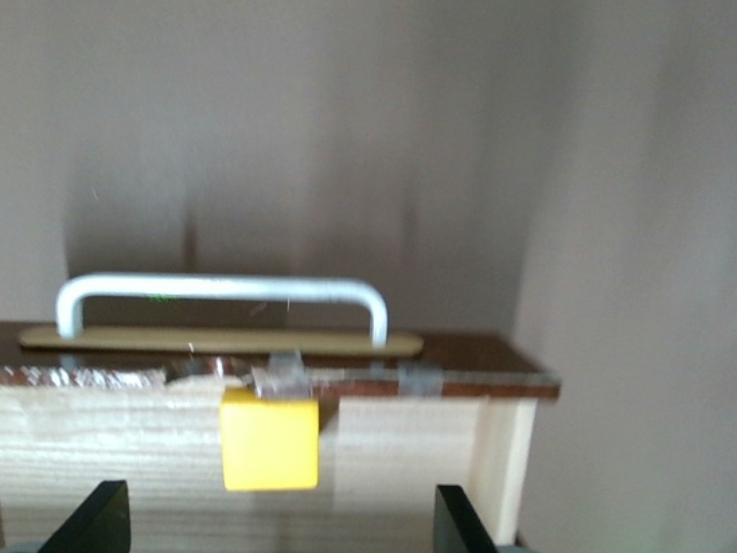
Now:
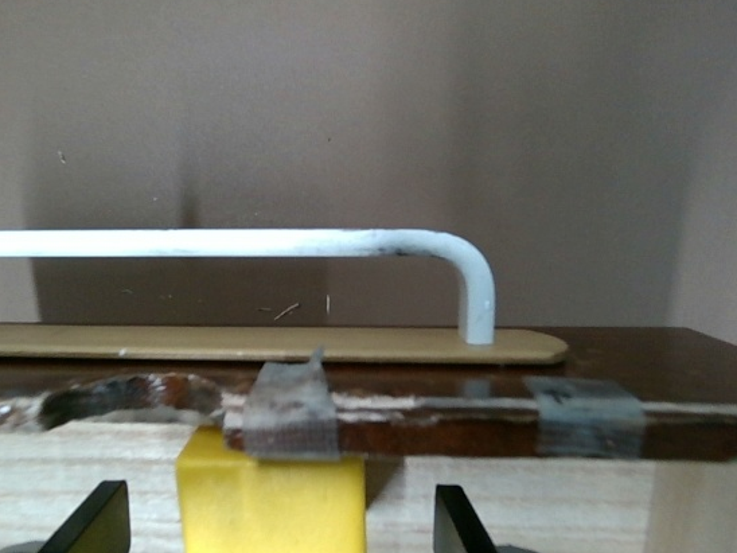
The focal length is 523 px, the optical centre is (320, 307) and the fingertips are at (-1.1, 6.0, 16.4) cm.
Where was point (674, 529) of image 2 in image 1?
[483, 442]
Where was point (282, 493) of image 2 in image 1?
[276, 419]
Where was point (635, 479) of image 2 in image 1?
[467, 416]
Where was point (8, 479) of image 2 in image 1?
[92, 421]
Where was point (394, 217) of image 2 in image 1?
[329, 256]
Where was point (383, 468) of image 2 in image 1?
[328, 412]
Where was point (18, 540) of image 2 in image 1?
[95, 459]
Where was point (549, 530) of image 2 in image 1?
[420, 447]
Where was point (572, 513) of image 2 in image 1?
[433, 437]
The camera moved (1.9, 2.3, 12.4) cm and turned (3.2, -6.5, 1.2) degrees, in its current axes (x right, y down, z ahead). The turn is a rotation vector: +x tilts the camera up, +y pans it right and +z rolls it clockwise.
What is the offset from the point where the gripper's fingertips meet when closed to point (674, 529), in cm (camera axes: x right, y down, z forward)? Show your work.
Match in image 1: (483, 442)
Lens distortion: small
With the camera's turn undone = (483, 442) rotated by (-3.2, 6.5, -1.2) degrees = (557, 476)
Shift in x = 557 - 674 = -117 px
Pixels from centre = 557 - 320 = 237 px
Depth = (focal length * move right - pixels from centre * move ahead) / shift = (523 * 1.9 - 237 * 12.4) / (-117) = (993.7 - 2938.8) / (-117) = -1945.1 / (-117) = 16.6 cm
Right of the camera ≈ 11.4 cm
Down from the camera ≈ 7.2 cm
Offset = (right, down, depth) - fingertips = (11.4, 7.2, 16.6) - (-1.1, 6.0, 16.4) = (12.5, 1.2, 0.2) cm
Between the fingers? no
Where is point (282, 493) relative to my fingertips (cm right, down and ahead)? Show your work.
Match in image 1: (276, 419)
Lens distortion: small
With the camera's turn undone = (276, 419) rotated by (-3.2, 6.5, -1.2) degrees = (338, 450)
Shift in x = 338 - 282 = 56 px
Pixels from centre = 338 - 320 = 18 px
Depth = (focal length * move right - pixels from centre * move ahead) / shift = (523 * 1.9 - 18 * 12.4) / 56 = (993.7 - 223.2) / 56 = 770.5 / 56 = 13.8 cm
Right of the camera = (x - centre x) * depth / focal length = (282 - 320) * 13.8 / 523 = -1.0 cm
Down from the camera = (y - centre y) * depth / focal length = (493 - 307) * 13.8 / 523 = 4.9 cm
Offset = (right, down, depth) - fingertips = (-1.0, 4.9, 13.8) - (-1.1, 6.0, 16.4) = (0.1, -1.1, -2.6) cm
Between the fingers? maybe
